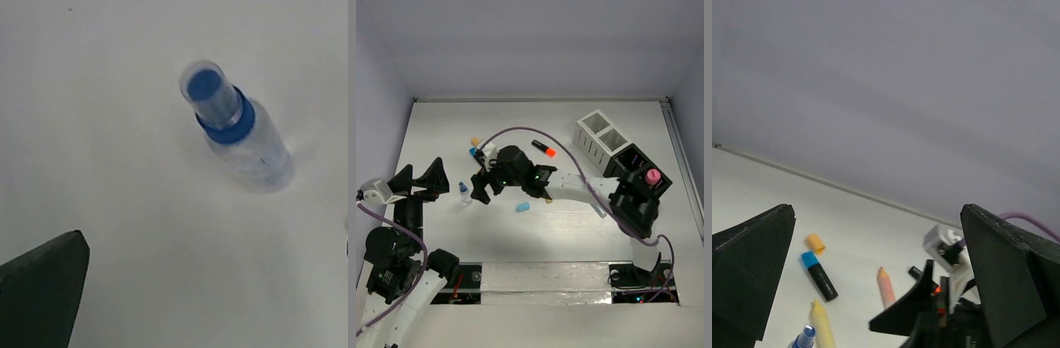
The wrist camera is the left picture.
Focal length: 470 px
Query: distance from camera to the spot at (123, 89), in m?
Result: 0.338
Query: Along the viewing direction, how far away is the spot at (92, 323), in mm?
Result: 305
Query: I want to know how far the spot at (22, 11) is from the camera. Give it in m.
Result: 0.395
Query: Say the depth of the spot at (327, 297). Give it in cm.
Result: 25.2
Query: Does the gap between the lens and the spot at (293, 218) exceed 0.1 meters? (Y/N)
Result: Y.
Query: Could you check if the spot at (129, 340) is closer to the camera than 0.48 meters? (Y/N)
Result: Y.
